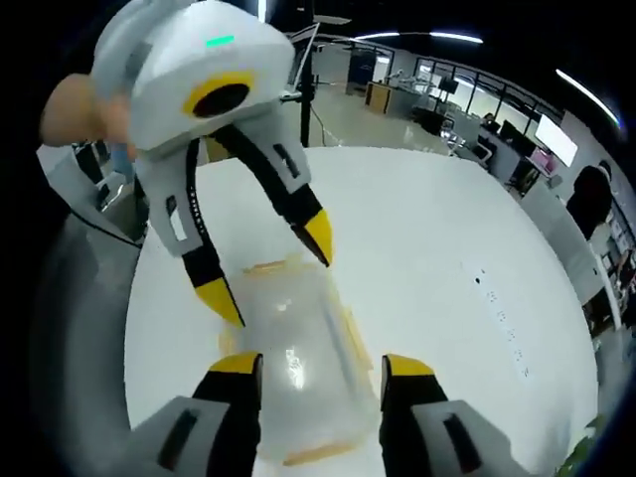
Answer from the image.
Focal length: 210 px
How far does the camera sit from the spot at (159, 185)? Measure in centimetres. Digits only. 8.3
How far does the camera sit from the container at (299, 348)? Measure in centimetres. Digits only. 22.7
How far does the camera sit from the desk at (447, 258)? Measure in centimetres. Digits only. 32.8
How far does the camera sit from the spot at (257, 297)? Measure in centimetres. Digits only. 26.3
How far does the camera sit from the spot at (438, 169)? Measure in centimetres. Digits only. 56.6
How far does the camera sit from the spot at (459, 294)? Measure in centimetres. Digits only. 28.3
What's the spatial distance between the spot at (438, 169) and the desk at (447, 258)? Measure in centimetres. Digits only. 40.8
Tell me the distance from the camera to the spot at (243, 374). Measure in centimetres. Digits only. 8.2
